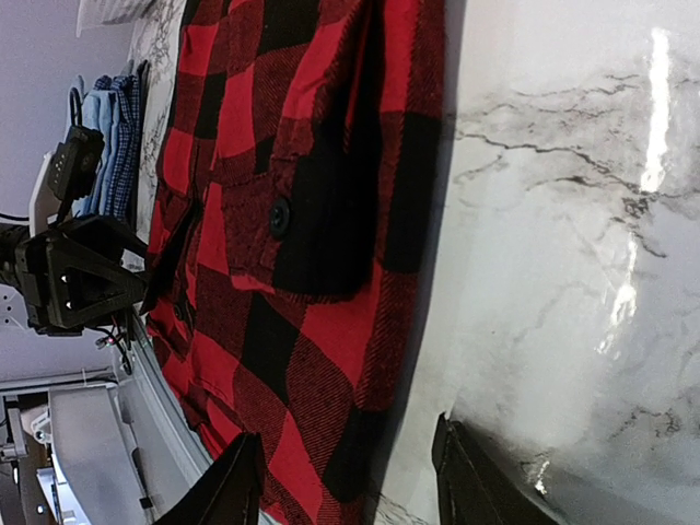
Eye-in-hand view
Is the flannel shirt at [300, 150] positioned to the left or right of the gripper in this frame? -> left
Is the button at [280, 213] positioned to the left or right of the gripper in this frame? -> left
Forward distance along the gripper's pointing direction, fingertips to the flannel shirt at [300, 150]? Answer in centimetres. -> 4.4
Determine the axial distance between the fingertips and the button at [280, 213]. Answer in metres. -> 0.044
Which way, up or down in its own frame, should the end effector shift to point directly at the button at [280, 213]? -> up
